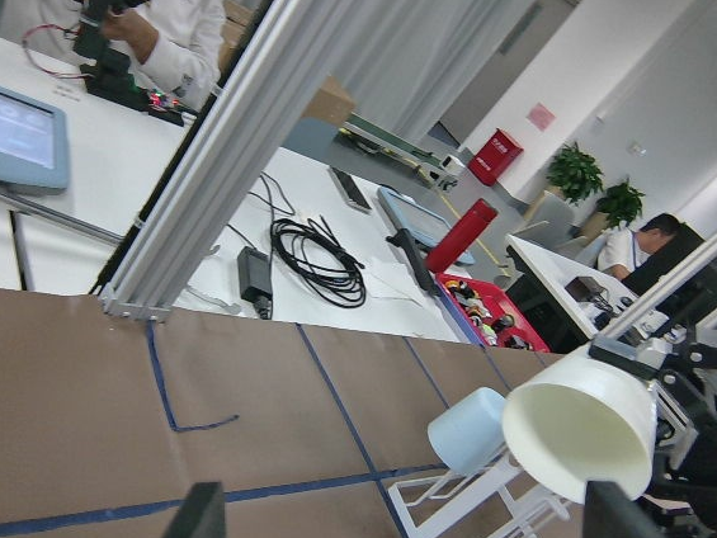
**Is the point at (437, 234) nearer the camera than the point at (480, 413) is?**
no

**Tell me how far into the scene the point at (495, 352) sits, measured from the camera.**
Close to 119.2 cm.

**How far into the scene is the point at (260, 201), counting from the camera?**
The point at (260, 201) sits about 120.4 cm away.

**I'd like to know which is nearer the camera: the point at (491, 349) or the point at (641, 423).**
The point at (641, 423) is closest.

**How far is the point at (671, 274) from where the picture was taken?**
The depth is 134.9 cm.

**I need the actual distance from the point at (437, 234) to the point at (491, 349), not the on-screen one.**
Just about 53.8 cm.

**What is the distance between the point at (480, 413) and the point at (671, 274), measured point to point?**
Somewhere around 92.0 cm.

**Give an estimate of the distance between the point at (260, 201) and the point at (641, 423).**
Around 94.6 cm, point to point.

